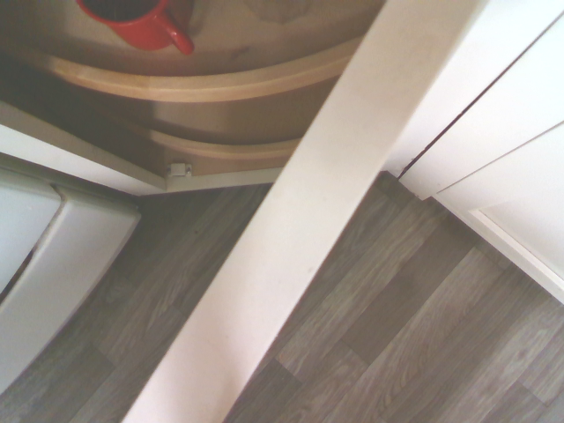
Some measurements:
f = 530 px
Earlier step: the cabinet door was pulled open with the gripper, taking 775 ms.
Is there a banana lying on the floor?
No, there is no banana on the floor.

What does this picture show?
It shows an open white kitchen cabinet with curved-edged shelves holding a red mug, above a grey-brown wood-look floor.

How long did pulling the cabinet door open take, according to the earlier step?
775 ms

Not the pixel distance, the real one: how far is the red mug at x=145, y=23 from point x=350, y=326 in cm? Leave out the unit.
63.7

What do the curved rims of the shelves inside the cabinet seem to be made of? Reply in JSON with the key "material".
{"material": "wood"}

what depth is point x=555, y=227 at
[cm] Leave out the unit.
61.3

